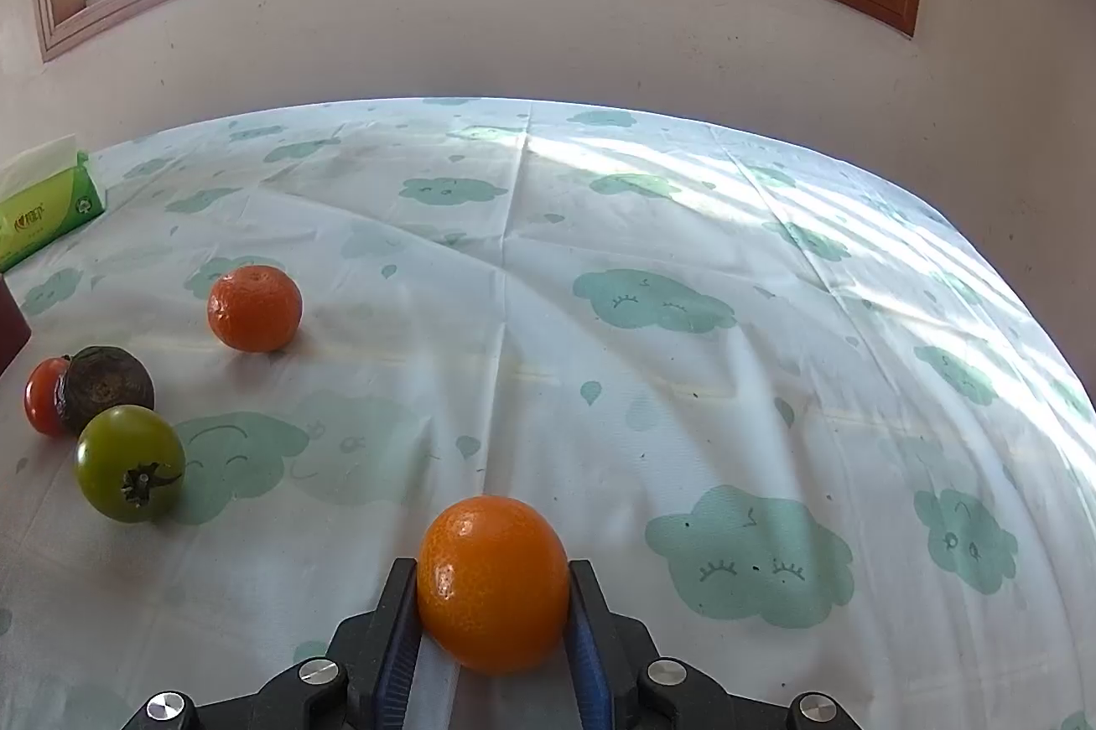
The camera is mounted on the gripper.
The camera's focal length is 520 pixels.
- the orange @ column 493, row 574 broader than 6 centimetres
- nope
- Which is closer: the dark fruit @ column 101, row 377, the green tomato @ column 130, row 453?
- the green tomato
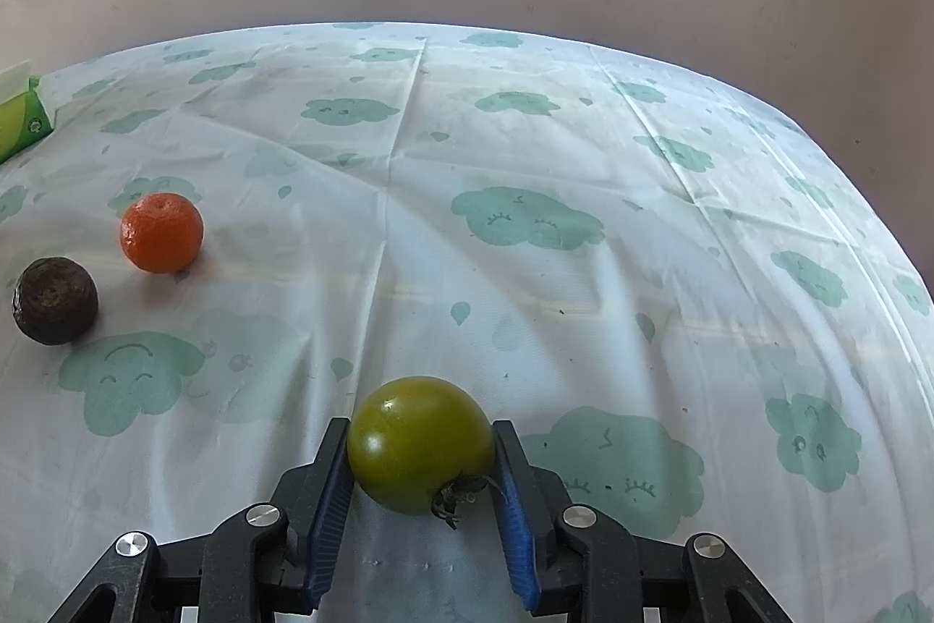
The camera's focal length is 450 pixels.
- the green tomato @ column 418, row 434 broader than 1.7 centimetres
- yep
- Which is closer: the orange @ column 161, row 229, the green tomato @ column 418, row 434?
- the green tomato
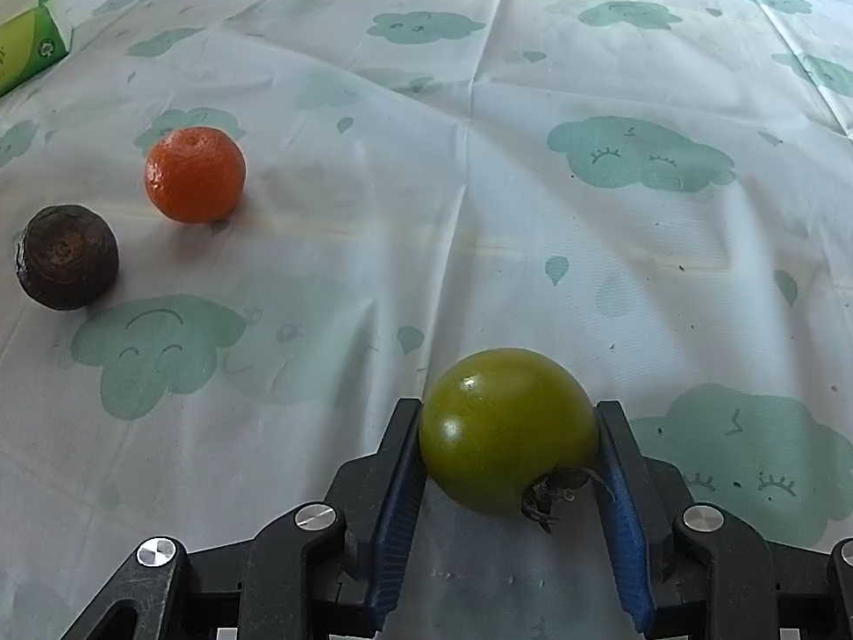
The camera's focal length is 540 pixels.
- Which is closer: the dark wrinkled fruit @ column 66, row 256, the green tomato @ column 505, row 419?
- the green tomato
